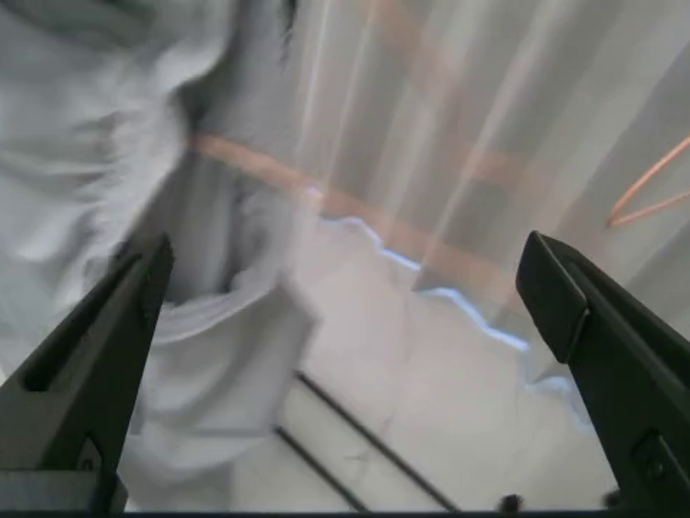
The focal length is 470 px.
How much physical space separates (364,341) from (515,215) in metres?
0.528

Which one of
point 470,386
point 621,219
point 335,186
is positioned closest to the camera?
point 621,219

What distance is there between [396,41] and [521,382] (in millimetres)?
1001

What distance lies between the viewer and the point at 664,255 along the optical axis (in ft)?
3.331

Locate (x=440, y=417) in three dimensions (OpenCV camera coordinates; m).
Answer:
(0.243, 0.409, 1.214)

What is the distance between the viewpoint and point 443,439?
1.175m

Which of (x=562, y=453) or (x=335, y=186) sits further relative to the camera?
(x=335, y=186)

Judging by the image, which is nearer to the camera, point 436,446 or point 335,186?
point 436,446

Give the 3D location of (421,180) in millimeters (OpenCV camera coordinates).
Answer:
(221, -230, 1380)

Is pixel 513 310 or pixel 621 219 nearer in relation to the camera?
pixel 621 219

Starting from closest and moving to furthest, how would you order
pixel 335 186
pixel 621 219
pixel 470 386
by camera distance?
pixel 621 219 → pixel 470 386 → pixel 335 186

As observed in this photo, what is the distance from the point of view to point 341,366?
4.106ft

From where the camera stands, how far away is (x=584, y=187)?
1088mm

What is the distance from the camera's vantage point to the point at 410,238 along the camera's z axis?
1506 mm

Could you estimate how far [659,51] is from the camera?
35.48 inches

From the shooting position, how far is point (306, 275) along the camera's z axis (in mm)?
1444

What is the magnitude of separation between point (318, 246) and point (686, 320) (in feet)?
3.221

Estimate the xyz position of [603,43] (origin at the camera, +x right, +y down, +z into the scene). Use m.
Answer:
(0.514, -0.431, 0.960)

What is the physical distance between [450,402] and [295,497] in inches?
18.98

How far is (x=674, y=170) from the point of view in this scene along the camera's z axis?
968mm

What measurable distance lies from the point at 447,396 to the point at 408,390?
10.8cm

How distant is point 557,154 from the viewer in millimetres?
1108

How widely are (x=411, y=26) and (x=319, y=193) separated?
667mm
